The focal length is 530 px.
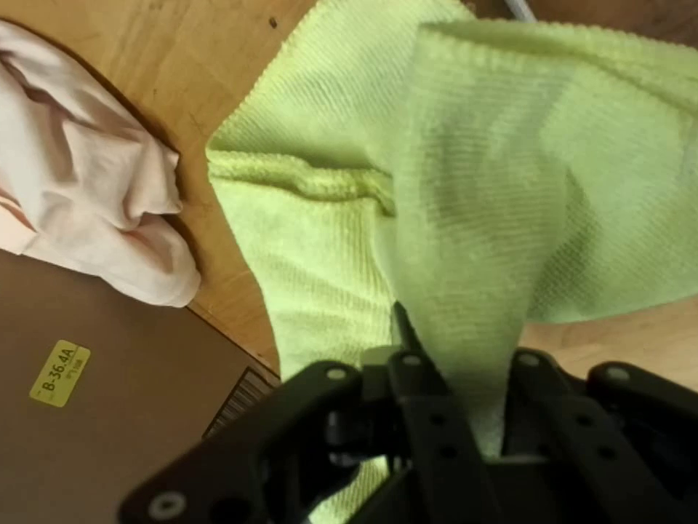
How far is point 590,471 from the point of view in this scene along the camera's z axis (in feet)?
0.276

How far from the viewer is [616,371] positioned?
12.2 centimetres

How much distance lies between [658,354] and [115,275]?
1.138ft

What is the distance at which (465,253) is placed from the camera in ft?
0.444

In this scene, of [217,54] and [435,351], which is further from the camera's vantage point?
[217,54]

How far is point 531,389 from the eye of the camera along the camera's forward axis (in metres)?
0.116

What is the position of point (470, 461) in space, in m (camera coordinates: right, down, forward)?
(0.020, 0.032, 0.087)

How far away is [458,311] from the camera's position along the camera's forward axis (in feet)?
0.444

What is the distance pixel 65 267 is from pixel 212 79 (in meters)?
0.238

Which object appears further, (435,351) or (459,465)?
(435,351)

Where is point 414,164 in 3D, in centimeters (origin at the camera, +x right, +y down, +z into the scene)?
(1.7, -2.5, 13.8)

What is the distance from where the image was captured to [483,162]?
0.137 metres

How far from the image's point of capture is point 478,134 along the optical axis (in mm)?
135

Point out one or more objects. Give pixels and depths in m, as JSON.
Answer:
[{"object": "towel", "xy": [479, 167], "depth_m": 0.137}]

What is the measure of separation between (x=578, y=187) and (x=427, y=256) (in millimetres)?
45

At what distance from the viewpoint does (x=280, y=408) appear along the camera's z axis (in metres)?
0.107

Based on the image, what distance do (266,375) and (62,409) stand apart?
0.561ft

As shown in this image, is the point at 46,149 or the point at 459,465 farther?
the point at 46,149
